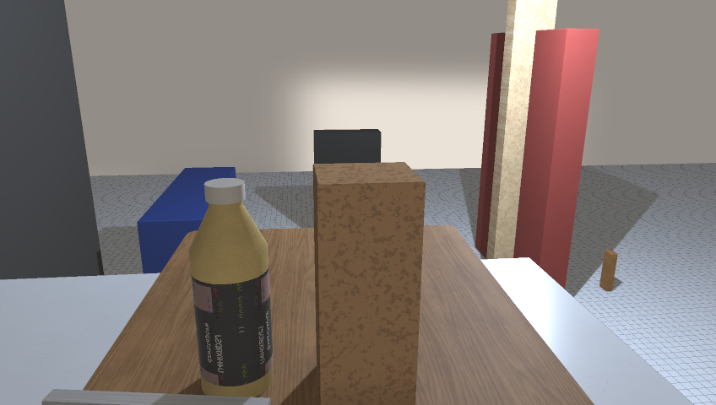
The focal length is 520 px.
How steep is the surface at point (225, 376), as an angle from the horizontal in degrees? 90 deg
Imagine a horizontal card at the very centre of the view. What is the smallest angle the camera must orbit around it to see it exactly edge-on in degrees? 17 deg
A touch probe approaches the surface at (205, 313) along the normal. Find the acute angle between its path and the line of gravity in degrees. 90 deg
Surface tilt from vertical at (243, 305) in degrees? 0 deg
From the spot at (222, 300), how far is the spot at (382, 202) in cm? 14.4 centimetres
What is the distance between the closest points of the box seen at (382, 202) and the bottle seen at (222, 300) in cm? 3.8 centimetres
